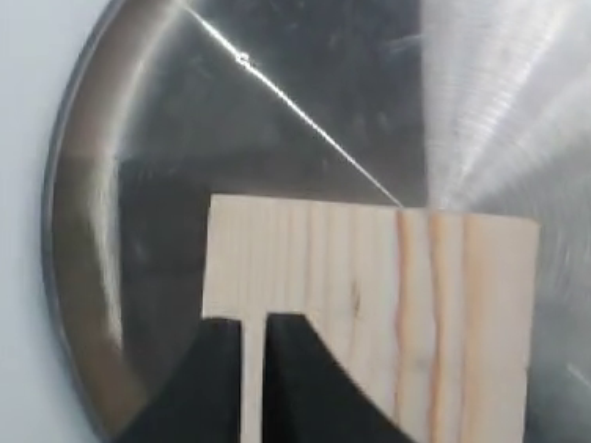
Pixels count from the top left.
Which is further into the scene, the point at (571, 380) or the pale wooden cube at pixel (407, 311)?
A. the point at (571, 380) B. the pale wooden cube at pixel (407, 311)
A
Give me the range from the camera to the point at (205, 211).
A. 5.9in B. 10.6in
B
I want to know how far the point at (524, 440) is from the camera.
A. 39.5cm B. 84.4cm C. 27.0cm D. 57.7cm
C
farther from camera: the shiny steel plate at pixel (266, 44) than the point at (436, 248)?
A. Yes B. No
A
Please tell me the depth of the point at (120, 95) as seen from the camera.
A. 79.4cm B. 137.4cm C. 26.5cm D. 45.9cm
C
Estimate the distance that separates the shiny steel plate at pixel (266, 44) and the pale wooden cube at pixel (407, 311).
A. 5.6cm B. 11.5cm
B
